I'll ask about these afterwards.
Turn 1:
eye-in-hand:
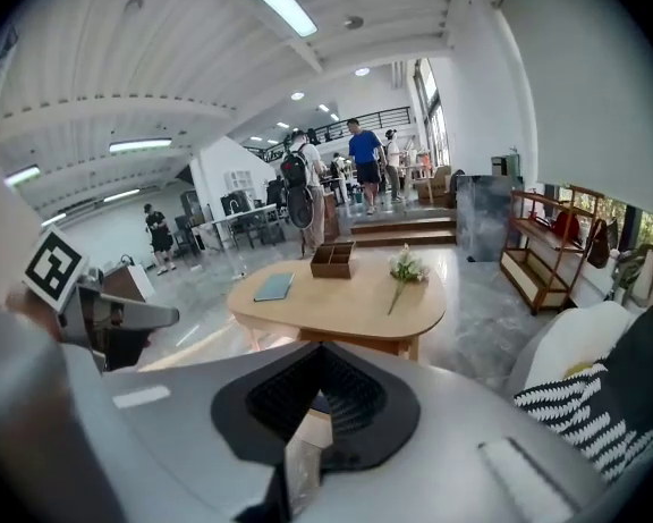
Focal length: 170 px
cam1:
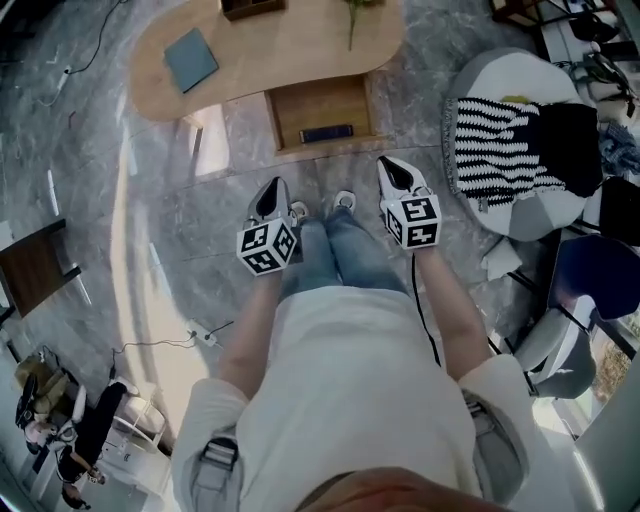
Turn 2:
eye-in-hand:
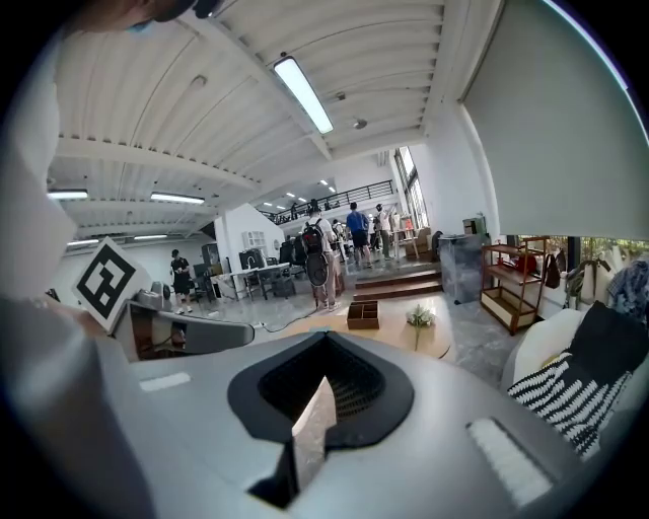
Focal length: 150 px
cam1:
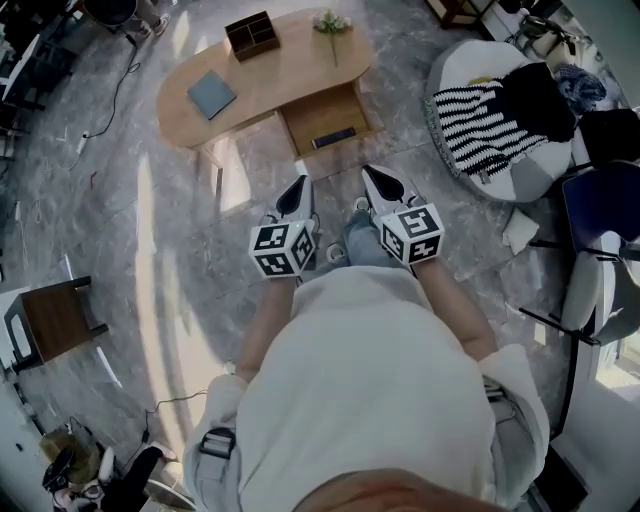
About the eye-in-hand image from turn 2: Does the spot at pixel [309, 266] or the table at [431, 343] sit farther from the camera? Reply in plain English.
The spot at pixel [309, 266] is farther.
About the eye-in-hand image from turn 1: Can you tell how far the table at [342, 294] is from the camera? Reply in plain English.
The camera is 0.64 m from the table at [342, 294].
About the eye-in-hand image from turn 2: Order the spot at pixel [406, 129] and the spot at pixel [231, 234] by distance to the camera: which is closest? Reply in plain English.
Pretty sure it's the spot at pixel [406, 129].
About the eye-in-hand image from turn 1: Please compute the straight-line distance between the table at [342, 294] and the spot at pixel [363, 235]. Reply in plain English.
I get 1.97 m.
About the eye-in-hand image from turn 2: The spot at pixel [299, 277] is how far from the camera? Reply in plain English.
Depth: 4.01 m.
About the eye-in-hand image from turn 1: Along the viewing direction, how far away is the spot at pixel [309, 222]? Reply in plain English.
Its depth is about 1.92 m.
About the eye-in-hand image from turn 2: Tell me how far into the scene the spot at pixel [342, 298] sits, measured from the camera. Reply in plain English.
2.68 m, roughly.
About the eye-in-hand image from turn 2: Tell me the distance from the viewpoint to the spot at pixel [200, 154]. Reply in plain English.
Maybe 1.77 m.
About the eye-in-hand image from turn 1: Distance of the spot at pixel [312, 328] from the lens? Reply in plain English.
That's 0.52 m.
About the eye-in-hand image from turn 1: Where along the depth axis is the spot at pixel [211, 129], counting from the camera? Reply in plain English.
That's 2.69 m.
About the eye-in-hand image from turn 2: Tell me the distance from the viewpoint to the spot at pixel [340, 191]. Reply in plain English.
I'd say 4.99 m.
